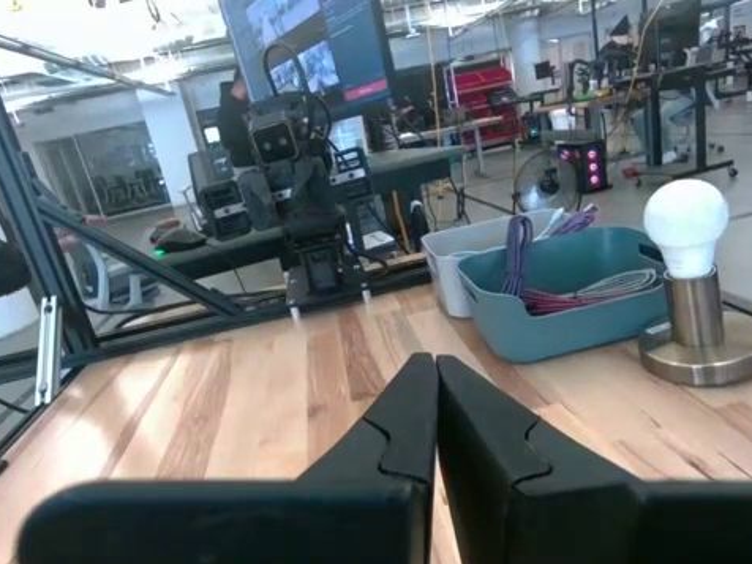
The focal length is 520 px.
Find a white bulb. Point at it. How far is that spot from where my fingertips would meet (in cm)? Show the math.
Where the fingertips would meet: pixel (436, 374), depth ≈ 10.9 cm
White bulb: pixel (686, 207), depth ≈ 38.4 cm
Forward = object depth - fingertip depth = 38.4 - 10.9 = 27.5 cm
Right of the fingertips ≈ 21.4 cm
Down from the fingertips ≈ -7.8 cm
Straight-line distance = sqrt(forward^2 + right^2 + down^2) = sqrt(27.5^2 + 21.4^2 + (-7.8)^2) = 35.7 cm
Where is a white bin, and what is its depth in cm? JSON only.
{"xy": [451, 244], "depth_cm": 71.5}
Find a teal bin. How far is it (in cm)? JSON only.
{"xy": [572, 259], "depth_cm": 59.3}
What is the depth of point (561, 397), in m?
0.428
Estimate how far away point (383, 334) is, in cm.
62.9
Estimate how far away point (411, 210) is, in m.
1.597
